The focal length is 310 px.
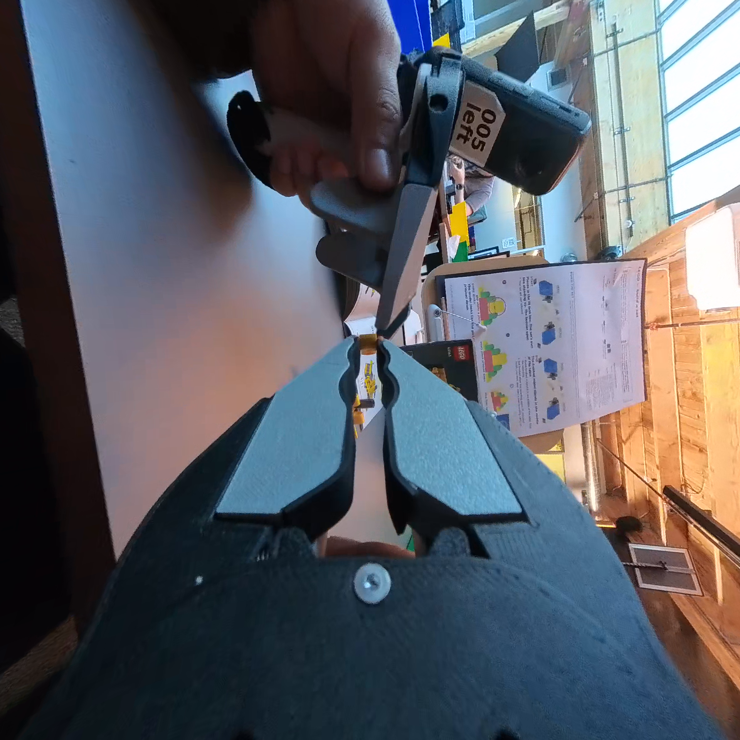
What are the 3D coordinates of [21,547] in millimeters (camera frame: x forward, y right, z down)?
(109, -123, 63)

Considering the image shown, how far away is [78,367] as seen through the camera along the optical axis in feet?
0.361

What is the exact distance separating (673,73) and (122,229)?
7526mm

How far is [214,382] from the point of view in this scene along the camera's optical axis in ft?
0.537

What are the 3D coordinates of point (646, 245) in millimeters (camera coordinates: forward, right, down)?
(3878, 3455, -1558)

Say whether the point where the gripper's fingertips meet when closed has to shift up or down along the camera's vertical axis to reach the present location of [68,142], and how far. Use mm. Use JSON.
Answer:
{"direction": "up", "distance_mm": 68}

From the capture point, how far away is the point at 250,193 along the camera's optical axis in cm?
20.4

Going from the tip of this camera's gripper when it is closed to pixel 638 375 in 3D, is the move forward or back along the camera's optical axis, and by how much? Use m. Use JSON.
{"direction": "forward", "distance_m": 0.472}

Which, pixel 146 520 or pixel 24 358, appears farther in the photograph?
pixel 24 358

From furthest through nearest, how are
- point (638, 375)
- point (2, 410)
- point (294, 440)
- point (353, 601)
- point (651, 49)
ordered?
point (651, 49), point (638, 375), point (2, 410), point (294, 440), point (353, 601)

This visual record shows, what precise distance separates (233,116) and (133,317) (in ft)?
0.441

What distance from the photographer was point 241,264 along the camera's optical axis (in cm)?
19.1

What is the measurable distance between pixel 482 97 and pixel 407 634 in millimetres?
248

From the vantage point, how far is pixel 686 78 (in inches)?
169.26

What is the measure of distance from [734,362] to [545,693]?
523.9cm

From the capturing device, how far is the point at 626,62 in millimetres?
4655

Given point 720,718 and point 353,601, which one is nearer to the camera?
point 353,601

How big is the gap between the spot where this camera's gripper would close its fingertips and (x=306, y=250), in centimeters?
15.4

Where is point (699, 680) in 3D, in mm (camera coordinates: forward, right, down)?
(3562, 3783, 3558)

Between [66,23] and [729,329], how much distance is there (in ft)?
17.200

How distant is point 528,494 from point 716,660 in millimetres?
6188

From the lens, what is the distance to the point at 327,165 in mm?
173

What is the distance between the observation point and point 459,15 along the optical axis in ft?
11.282

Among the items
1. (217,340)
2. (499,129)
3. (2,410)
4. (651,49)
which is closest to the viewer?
(2,410)

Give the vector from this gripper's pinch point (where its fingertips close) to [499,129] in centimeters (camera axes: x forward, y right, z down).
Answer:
(3.7, 8.0, -13.3)

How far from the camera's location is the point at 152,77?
145 millimetres

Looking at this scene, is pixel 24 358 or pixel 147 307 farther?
pixel 147 307
